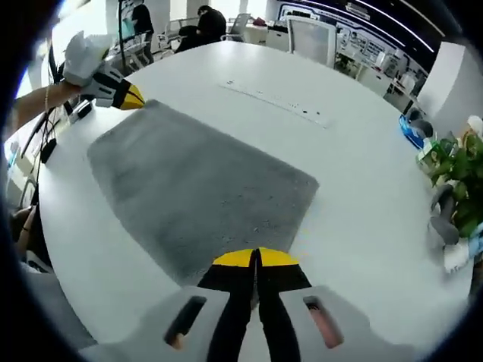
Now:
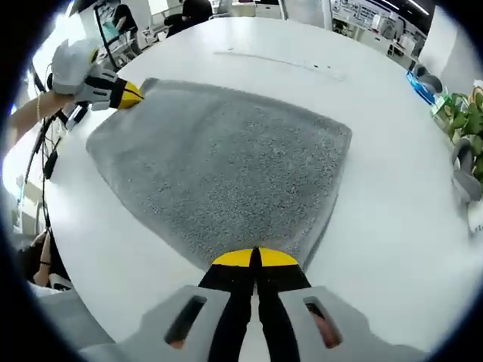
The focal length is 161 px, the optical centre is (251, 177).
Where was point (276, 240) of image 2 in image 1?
hidden
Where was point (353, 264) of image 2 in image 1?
hidden
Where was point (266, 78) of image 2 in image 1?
[254, 122]
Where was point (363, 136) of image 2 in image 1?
[332, 187]
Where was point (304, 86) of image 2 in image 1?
[287, 134]
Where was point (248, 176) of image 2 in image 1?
[218, 217]
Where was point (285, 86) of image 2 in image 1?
[270, 132]
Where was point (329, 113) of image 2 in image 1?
[303, 164]
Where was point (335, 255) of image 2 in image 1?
hidden
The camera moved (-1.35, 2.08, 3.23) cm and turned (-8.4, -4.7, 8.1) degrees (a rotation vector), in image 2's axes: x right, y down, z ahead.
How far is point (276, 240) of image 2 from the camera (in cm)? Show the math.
Match in image 1: hidden, so can't triangulate
Estimated depth ≈ 11.1 cm
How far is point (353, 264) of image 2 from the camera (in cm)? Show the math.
Match in image 1: hidden, so can't triangulate
Estimated depth ≈ 10.8 cm
